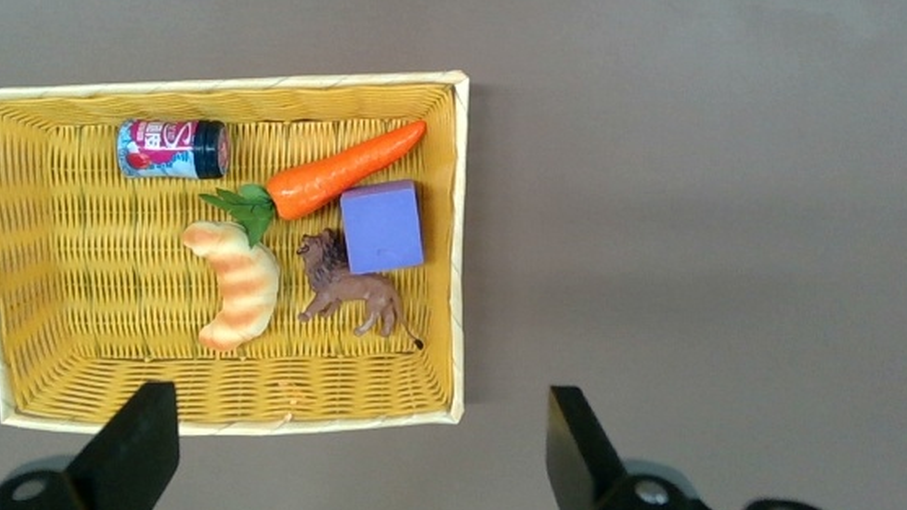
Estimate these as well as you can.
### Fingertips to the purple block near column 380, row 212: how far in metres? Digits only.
0.334

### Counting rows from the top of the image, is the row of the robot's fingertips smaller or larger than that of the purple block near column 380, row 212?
larger

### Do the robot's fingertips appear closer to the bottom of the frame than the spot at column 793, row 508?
no

